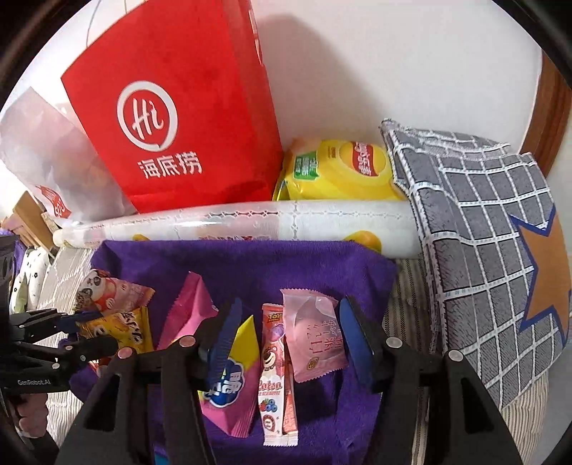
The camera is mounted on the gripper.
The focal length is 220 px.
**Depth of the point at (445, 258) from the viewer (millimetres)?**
The camera is separated from the point at (445, 258) by 126 millimetres.

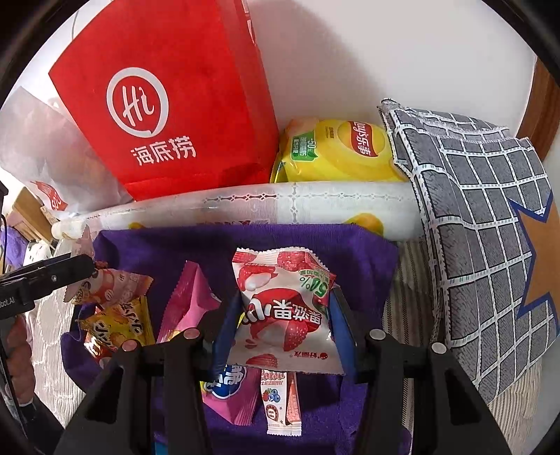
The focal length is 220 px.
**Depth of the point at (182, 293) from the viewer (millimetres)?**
The camera is separated from the point at (182, 293) by 138 millimetres.

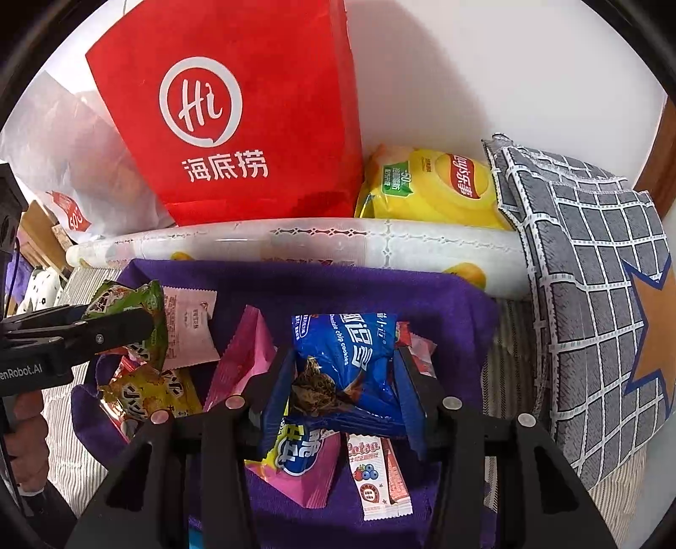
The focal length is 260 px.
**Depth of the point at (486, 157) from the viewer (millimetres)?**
The camera is separated from the point at (486, 157) by 227 millimetres.

